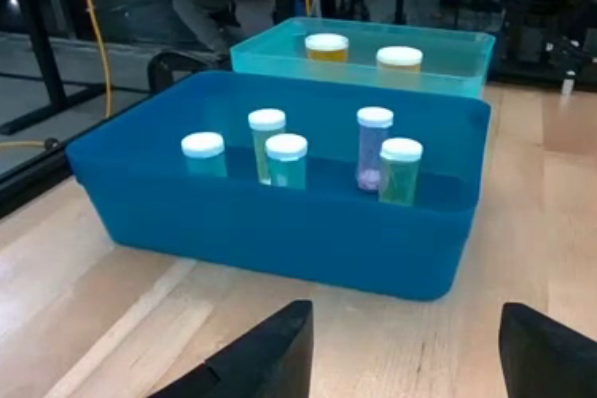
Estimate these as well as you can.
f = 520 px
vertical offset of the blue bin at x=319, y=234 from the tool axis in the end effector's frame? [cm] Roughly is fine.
Down: 4 cm
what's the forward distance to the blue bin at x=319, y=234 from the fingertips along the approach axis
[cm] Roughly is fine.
19 cm
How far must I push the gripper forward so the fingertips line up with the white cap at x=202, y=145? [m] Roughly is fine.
0.24 m
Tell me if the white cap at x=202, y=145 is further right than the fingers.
Nope
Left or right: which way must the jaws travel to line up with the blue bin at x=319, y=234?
Left
